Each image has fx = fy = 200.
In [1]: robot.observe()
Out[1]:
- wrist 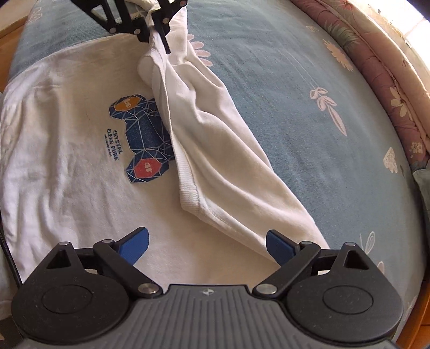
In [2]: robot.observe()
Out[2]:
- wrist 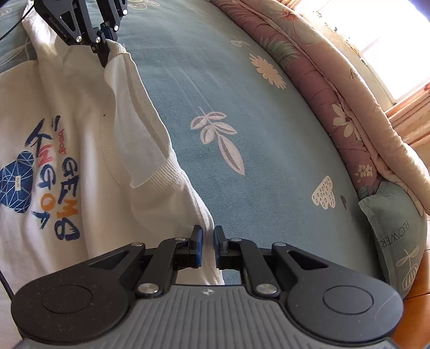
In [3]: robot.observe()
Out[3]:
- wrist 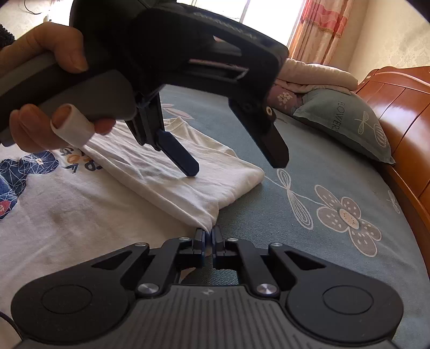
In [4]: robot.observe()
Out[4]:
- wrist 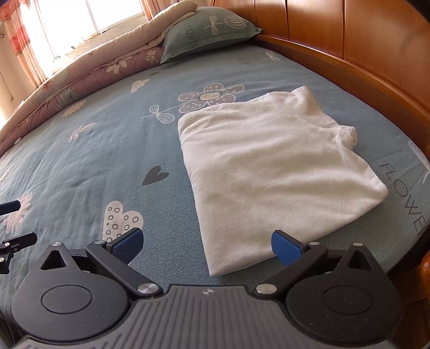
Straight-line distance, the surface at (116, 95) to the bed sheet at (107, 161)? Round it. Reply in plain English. ~43 cm
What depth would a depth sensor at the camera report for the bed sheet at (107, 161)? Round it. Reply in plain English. About 35 cm from the camera.
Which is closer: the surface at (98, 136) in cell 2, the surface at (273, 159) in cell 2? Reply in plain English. Closer: the surface at (98, 136) in cell 2
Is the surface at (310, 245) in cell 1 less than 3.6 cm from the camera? nope
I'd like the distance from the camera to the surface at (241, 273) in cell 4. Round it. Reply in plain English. It's 17 cm away.
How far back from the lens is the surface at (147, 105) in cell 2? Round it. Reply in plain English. 16 cm.
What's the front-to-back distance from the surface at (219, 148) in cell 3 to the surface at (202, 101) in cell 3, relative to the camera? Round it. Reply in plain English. The gap is 20 cm.
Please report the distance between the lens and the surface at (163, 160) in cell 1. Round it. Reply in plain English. About 20 cm from the camera.
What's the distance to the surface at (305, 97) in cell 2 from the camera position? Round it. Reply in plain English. Roughly 59 cm.
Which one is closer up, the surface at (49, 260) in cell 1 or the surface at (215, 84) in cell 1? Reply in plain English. The surface at (49, 260) in cell 1 is nearer.
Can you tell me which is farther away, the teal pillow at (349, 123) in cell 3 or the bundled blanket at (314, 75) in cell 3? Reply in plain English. The bundled blanket sits farther back.
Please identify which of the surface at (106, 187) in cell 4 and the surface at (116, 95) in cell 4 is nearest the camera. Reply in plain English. The surface at (106, 187) in cell 4 is in front.
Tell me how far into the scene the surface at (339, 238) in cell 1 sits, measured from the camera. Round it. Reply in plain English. Close to 24 cm.
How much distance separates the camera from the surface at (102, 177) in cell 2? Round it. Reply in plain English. 16 cm from the camera.
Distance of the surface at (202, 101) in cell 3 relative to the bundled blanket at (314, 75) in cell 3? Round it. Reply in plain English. I'd say 53 cm.
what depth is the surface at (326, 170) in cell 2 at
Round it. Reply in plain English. Roughly 45 cm from the viewpoint.
